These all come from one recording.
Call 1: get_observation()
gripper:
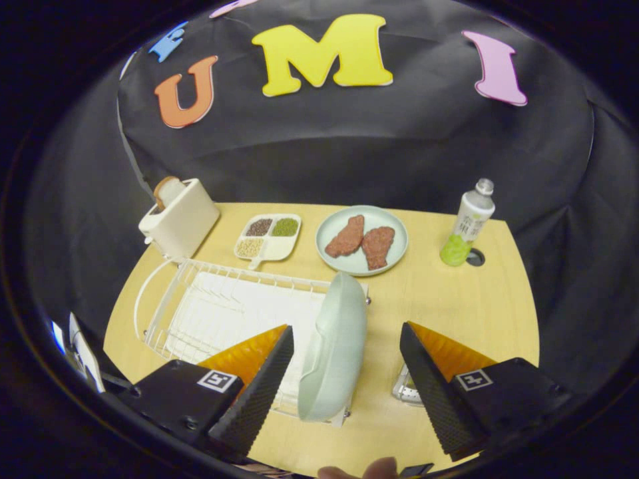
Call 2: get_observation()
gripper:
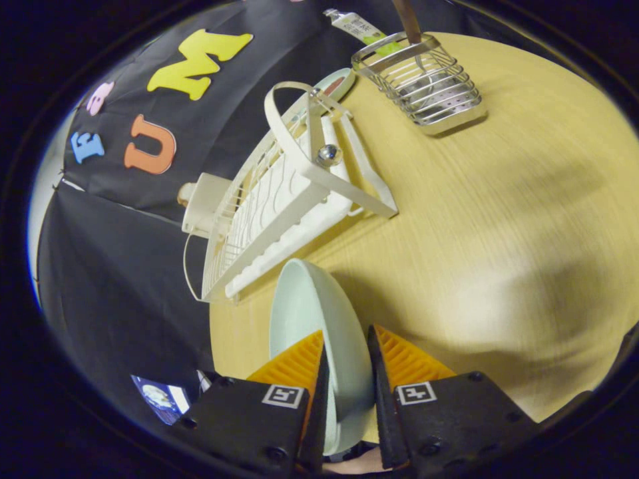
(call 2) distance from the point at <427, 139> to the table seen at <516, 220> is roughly 13.0 cm
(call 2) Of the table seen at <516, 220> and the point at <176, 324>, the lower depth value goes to the table seen at <516, 220>.
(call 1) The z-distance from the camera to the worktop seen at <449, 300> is 34.8 cm.
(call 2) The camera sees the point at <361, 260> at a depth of 18.8 cm.
